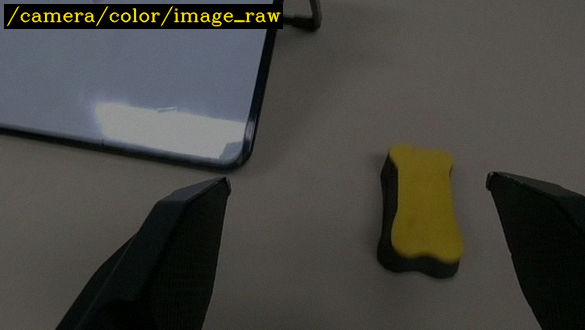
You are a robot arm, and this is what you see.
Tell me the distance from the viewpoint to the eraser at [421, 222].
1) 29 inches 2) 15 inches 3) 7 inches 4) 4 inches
3) 7 inches
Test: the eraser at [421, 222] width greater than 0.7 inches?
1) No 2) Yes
2) Yes
